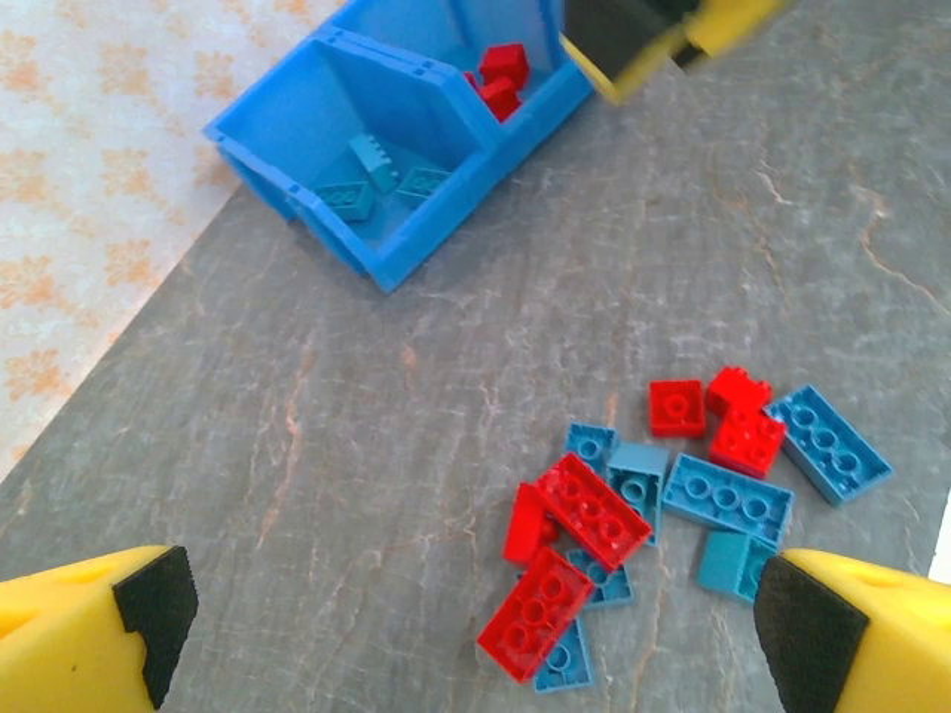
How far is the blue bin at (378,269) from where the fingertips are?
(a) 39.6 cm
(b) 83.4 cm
(a) 39.6 cm
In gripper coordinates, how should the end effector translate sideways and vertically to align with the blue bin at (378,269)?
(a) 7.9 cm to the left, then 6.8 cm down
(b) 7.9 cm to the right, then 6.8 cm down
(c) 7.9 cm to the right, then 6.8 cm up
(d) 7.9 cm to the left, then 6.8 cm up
(a) 7.9 cm to the left, then 6.8 cm down
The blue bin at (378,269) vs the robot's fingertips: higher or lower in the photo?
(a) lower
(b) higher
(b) higher
